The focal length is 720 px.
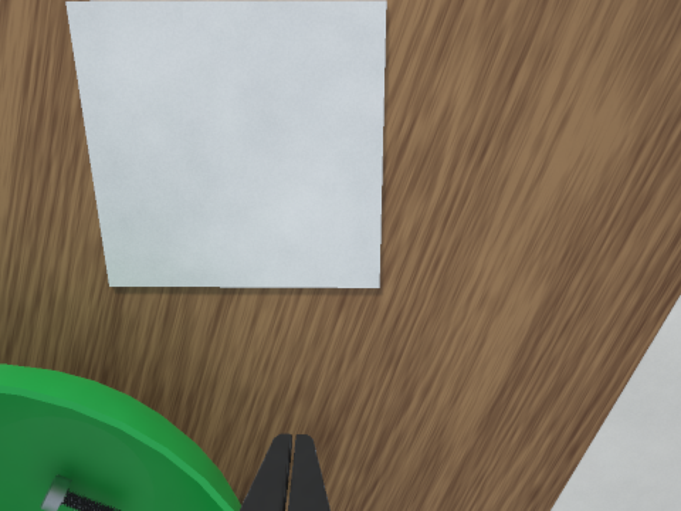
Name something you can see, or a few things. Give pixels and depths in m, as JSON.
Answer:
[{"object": "tile", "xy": [234, 139], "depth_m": 0.256}, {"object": "bolt", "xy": [70, 498], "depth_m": 0.313}]

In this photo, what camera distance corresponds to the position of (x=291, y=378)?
0.987 feet

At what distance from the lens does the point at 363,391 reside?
303 millimetres

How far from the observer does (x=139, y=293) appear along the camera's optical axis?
0.935 feet

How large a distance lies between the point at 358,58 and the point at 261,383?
13.9 centimetres

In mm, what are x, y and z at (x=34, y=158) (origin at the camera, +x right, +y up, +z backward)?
(-111, 35, -262)

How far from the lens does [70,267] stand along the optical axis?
0.281m

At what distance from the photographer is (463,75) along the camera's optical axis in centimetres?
24.7

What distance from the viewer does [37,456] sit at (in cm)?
31.5

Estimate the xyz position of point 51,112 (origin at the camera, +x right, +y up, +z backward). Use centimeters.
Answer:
(-10.2, 5.0, -25.5)

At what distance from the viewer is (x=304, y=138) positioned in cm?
25.5

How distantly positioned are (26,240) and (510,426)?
0.211 m

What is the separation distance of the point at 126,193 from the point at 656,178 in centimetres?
19.2

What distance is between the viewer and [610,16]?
239mm

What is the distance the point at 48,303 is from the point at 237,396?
0.085 metres
